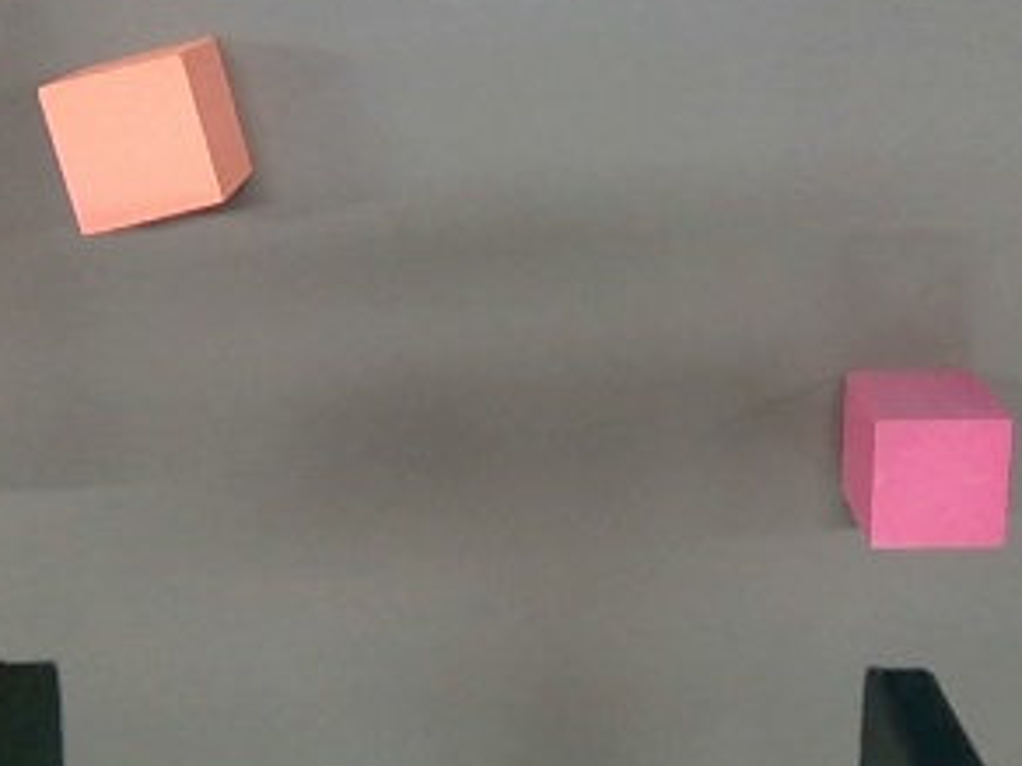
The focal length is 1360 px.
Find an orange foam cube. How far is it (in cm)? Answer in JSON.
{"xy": [148, 138], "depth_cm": 53.9}
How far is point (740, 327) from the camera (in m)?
0.620
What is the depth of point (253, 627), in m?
0.651
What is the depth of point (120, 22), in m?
0.588
